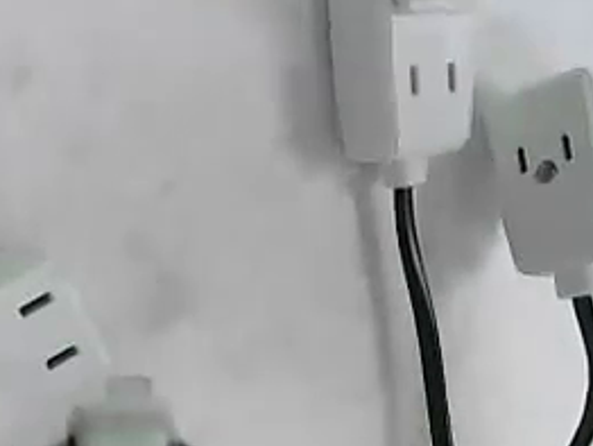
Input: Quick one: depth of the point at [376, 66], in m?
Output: That's 0.228 m.
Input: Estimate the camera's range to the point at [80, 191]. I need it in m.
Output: The depth is 0.203 m.
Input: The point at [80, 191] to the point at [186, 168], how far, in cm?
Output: Straight line: 2.4 cm.
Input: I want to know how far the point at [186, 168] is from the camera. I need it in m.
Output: It's about 0.216 m away.
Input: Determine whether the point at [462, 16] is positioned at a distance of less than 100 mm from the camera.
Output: Nope
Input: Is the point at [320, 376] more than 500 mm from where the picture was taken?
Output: Nope
